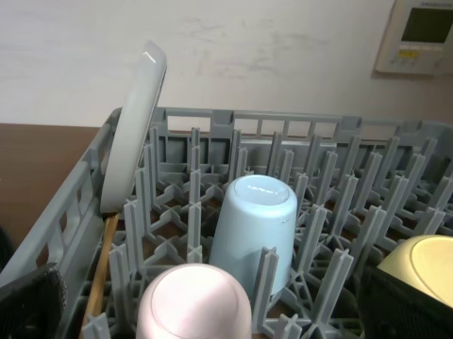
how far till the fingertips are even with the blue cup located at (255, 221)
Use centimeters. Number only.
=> 12.0
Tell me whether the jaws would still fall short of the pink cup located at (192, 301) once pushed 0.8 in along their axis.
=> yes
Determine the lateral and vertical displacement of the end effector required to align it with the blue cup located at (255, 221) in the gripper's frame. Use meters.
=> right by 0.033, down by 0.060
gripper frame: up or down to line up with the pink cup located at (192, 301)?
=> down
